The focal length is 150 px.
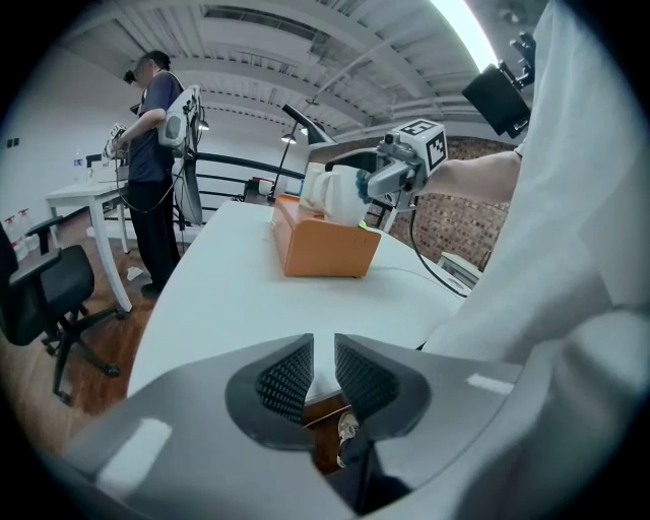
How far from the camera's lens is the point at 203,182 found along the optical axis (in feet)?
10.094

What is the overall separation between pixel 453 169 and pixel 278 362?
1.255 ft

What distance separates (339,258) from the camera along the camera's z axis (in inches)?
8.81

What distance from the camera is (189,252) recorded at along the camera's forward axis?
0.177m

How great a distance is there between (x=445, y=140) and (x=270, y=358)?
0.353 meters

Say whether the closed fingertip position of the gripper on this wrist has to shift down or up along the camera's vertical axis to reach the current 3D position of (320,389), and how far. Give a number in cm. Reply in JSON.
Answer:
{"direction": "down", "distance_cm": 4.1}

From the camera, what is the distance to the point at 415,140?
178 mm

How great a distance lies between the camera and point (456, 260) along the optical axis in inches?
42.85

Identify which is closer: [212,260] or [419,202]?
[212,260]

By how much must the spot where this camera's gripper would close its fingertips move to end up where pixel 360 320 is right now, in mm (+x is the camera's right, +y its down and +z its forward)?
(32, 18, 62)

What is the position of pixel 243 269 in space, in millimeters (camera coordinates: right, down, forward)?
(-108, 13, 188)

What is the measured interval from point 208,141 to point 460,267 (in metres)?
6.290

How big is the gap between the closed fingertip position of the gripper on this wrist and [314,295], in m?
0.083

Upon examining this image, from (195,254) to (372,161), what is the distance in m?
0.325

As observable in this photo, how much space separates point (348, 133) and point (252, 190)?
4176 mm

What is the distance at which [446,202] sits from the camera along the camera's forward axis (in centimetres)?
176.7

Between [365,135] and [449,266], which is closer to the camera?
[449,266]

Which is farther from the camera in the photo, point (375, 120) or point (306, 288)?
point (375, 120)

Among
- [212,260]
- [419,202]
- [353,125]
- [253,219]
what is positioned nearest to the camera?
[212,260]

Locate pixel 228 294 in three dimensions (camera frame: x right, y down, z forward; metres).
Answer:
(-0.102, 0.036, 0.144)

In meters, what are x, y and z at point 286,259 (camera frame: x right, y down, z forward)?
(-0.050, 0.000, 0.194)

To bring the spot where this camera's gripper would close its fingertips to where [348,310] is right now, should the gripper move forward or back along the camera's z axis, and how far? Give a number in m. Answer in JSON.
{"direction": "forward", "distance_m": 0.073}

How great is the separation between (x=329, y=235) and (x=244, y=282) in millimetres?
121

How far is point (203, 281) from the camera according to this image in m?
0.145

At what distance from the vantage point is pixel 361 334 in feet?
0.499

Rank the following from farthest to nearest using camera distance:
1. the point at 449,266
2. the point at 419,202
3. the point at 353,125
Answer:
the point at 353,125
the point at 419,202
the point at 449,266

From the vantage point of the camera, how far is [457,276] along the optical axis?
1.102 metres
